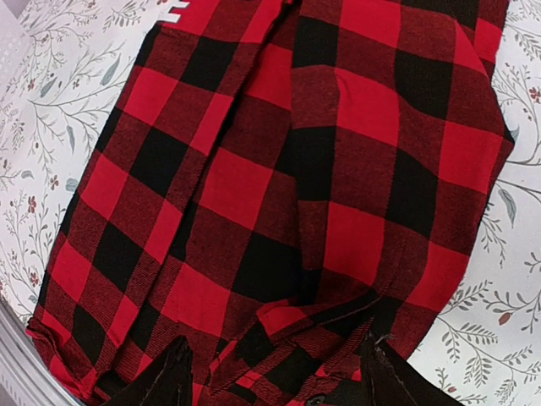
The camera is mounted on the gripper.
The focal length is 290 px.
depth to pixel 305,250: 0.157 m.
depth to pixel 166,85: 0.195 m.
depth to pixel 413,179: 0.145 m.
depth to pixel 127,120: 0.197 m.
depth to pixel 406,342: 0.146 m.
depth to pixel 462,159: 0.143 m.
